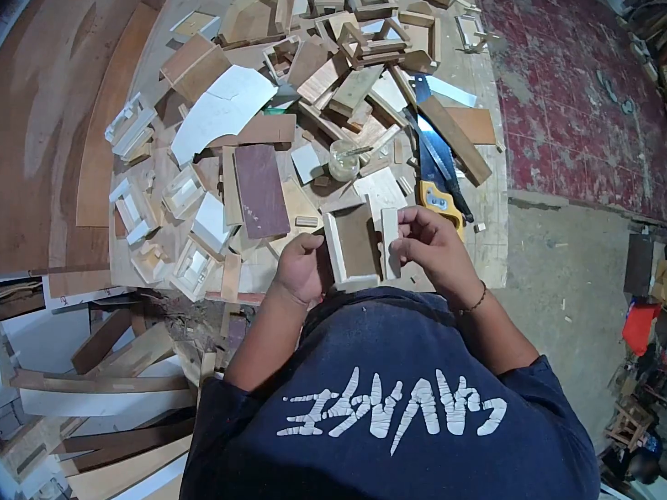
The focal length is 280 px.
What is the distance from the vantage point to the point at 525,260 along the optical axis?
1322mm

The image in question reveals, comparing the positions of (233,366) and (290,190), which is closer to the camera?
(233,366)

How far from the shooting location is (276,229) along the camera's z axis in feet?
1.894

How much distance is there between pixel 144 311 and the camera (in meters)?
1.408

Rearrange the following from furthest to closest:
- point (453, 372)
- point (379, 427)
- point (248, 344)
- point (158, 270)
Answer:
1. point (158, 270)
2. point (248, 344)
3. point (453, 372)
4. point (379, 427)

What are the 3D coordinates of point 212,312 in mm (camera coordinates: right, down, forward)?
(-678, 342, 1437)

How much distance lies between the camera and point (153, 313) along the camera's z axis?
1.408 metres

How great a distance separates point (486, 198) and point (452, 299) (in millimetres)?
431

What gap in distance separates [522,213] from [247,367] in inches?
60.31

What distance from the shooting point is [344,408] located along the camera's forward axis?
218mm

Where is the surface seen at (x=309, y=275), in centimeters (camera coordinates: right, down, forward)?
(-3.4, 3.5, 39.2)

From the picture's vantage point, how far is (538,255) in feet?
4.285

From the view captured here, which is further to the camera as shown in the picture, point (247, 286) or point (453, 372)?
point (247, 286)

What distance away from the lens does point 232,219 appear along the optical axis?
0.575 metres

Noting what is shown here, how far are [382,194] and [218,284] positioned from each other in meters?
0.451

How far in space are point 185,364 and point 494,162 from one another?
178.8 centimetres

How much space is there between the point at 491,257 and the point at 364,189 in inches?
14.13

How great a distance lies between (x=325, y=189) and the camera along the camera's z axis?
2.089ft

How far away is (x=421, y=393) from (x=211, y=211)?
56.8 centimetres

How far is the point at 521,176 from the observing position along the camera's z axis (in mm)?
1174

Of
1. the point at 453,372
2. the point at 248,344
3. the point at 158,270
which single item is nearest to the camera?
the point at 453,372

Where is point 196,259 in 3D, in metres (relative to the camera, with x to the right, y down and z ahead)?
(-0.336, 0.022, 0.632)

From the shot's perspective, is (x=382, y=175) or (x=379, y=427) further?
(x=382, y=175)
